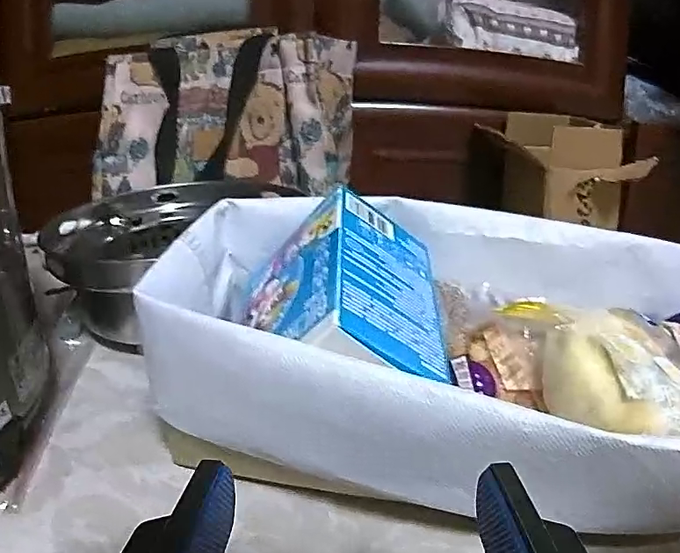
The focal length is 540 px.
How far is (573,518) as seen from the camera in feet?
0.575

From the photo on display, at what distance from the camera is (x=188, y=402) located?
0.207 metres

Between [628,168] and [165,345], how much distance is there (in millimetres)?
456

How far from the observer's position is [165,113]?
480 mm

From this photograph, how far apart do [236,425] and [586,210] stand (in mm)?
430

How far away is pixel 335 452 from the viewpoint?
0.613 feet

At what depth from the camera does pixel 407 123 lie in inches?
24.07

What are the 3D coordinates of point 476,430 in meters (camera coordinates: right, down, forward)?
(0.042, 0.047, 0.159)

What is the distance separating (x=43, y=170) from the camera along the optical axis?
23.47 inches

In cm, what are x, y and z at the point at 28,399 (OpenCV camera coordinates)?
(-15.8, 5.8, 23.7)

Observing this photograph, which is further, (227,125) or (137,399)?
(227,125)

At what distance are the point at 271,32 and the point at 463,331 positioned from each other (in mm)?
357

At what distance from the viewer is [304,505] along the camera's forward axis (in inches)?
8.93

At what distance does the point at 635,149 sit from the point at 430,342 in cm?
55.3

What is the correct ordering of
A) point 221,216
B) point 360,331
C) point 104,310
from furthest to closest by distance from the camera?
point 104,310
point 221,216
point 360,331

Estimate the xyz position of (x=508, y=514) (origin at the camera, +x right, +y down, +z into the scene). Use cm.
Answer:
(3.2, 4.4, 9.2)

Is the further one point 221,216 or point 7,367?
point 221,216

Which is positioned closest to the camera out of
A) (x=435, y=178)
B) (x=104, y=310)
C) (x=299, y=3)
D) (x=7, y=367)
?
(x=7, y=367)

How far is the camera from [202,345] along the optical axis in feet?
0.619

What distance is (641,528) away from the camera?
6.83 inches

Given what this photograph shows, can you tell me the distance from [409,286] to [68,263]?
21.7cm

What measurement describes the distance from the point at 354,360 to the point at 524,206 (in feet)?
1.446

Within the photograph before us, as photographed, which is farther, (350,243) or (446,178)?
(446,178)
